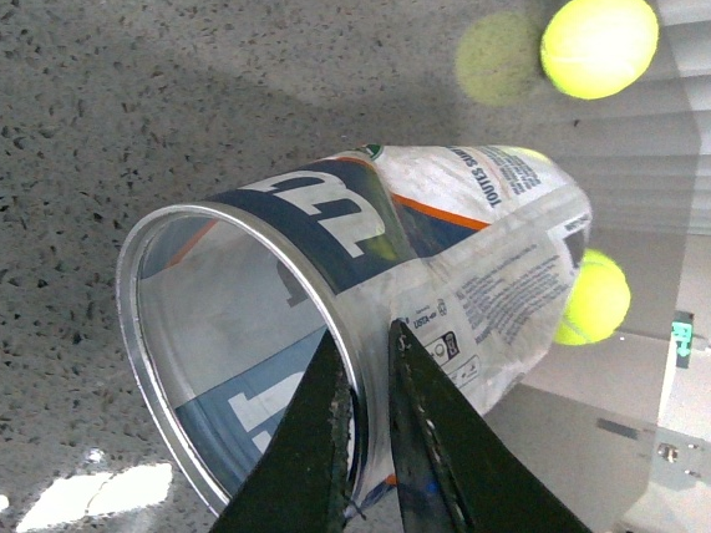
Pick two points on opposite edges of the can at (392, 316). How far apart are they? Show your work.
Physical size ≈ 15.2 cm
Opposite edges: (143, 394), (580, 259)
Size in pixels = √((580 - 143)² + (394 - 259)²) = 457 px
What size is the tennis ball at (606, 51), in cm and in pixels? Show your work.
Physical size ≈ 6.4 cm
Opposite edges: (571, 2), (629, 83)
Size in pixels = √((629 - 571)² + (83 - 2)²) = 100 px
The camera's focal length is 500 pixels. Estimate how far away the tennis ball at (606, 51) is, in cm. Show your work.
Distance = focal length × physical size / size in pixels = 500 × 6.4 / 100 = 32.0 cm
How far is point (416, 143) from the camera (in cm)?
24.6
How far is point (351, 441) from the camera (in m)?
0.087
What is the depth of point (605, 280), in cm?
31.6
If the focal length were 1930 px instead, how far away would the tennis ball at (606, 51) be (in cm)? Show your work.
Distance = focal length × physical size / size in pixels = 1930 × 6.4 / 100 = 123.5 cm
